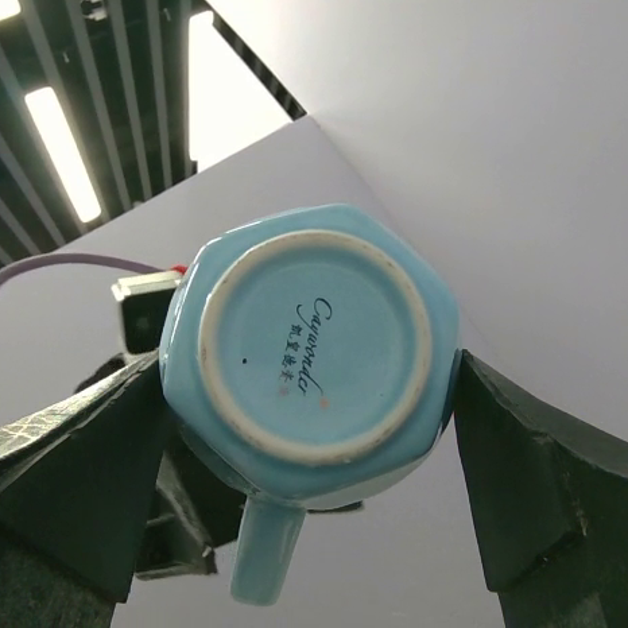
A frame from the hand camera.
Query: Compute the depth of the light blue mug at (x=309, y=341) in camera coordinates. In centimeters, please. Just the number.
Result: 10.9
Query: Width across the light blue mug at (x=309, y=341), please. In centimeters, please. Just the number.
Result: 6.0
